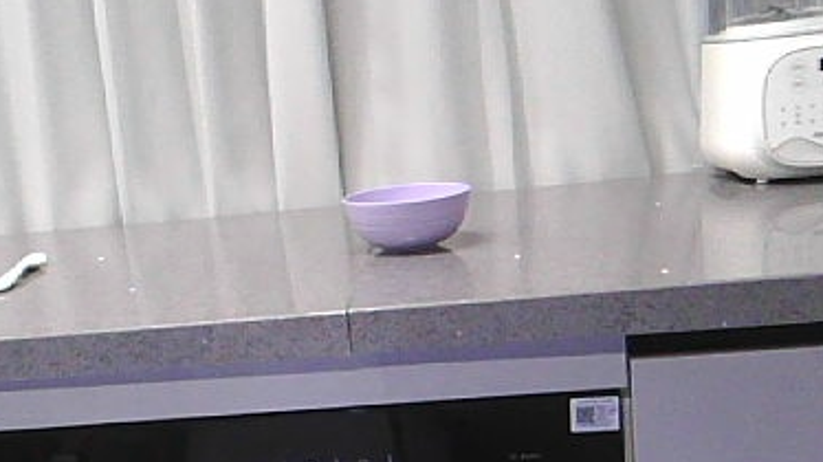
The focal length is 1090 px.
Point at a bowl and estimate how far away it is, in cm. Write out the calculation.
Position in the image: (399, 218)
Edges: (350, 223), (464, 211)
Apparent size = √((464 − 350)² + (223 − 211)²) = 115 px
Physical size ≈ 11.5 cm
Depth = focal length × physical size ÷ apparent size = 1090 × 11.5 ÷ 115 = 109.0 cm
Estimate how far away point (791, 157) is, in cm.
123.0
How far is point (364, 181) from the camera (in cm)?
152.7
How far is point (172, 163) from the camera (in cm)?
155.2
